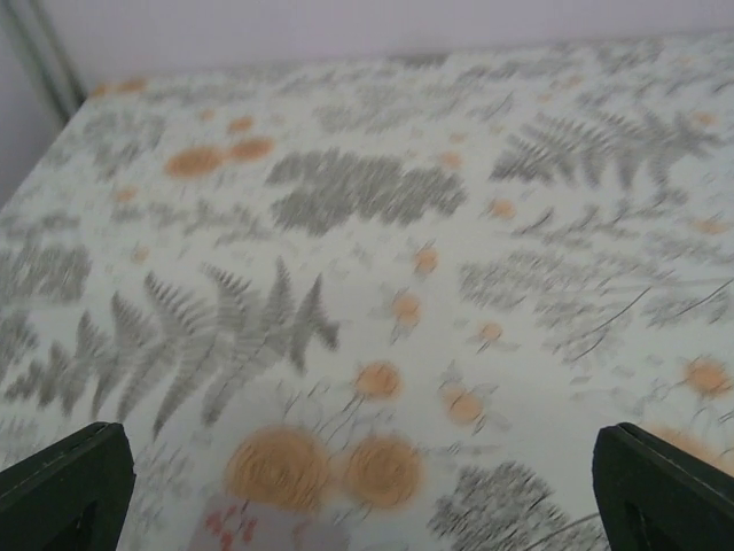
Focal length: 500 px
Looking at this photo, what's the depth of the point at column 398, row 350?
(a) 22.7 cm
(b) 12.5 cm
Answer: (a)
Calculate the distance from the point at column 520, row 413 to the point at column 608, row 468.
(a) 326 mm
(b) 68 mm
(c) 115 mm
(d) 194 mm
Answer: (c)
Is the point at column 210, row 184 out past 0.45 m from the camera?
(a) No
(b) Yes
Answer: (a)
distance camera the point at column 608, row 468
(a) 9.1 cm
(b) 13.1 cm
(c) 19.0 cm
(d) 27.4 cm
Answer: (a)
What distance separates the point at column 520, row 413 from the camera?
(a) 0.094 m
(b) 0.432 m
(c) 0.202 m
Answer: (c)
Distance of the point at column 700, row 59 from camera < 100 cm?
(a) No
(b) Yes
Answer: (b)
